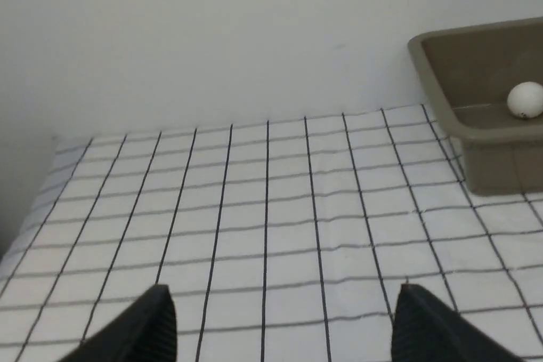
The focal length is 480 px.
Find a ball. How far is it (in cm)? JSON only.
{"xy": [527, 97], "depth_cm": 51.8}
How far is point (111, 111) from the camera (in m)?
0.631
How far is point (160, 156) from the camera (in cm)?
59.3
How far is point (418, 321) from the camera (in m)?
0.101
